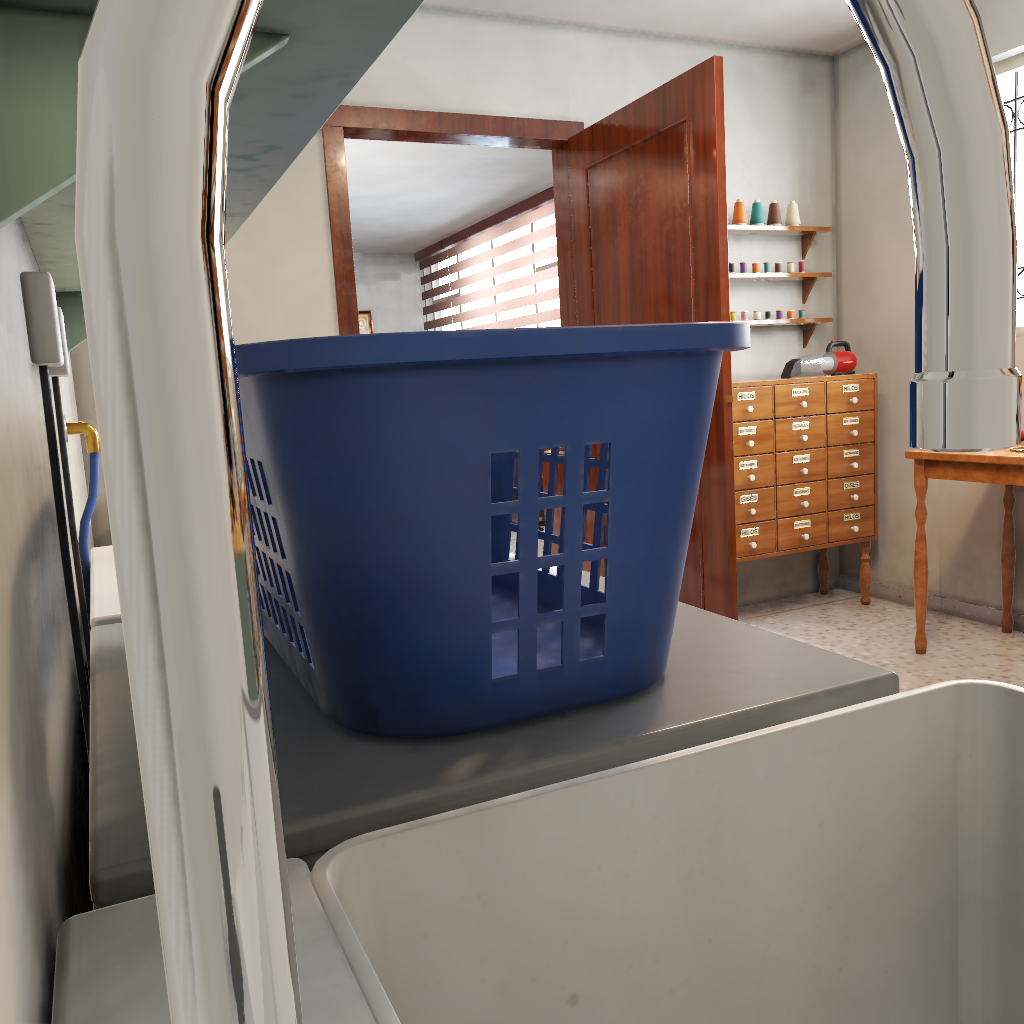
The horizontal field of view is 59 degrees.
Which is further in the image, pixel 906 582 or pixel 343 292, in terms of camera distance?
pixel 906 582

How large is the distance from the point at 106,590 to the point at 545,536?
2.050ft

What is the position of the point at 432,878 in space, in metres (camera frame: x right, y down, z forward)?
(-0.042, 0.195, 0.484)

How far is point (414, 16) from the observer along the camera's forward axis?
10.909 feet

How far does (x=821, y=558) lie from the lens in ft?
14.257

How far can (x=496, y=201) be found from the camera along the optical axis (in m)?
6.934

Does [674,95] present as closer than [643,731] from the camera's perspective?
No

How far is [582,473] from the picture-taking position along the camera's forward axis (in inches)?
24.06

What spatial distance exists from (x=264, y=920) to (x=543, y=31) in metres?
3.900

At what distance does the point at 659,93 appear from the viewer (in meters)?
2.991

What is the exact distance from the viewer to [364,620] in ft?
1.951

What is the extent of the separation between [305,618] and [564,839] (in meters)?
0.242

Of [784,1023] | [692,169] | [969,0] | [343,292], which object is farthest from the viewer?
[343,292]

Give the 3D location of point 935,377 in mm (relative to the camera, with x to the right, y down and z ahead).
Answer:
(105, -33, 225)

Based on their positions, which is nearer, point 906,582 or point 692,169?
point 692,169

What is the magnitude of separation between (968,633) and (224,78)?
13.040ft

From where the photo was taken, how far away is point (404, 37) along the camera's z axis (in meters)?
3.318

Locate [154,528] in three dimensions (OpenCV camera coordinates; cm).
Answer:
(-5.7, 0.3, 14.5)

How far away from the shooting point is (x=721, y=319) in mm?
2835

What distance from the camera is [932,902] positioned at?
0.641 meters

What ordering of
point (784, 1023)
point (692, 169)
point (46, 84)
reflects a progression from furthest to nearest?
point (692, 169)
point (784, 1023)
point (46, 84)

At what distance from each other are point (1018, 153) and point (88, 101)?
16.999m

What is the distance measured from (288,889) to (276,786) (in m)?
0.020
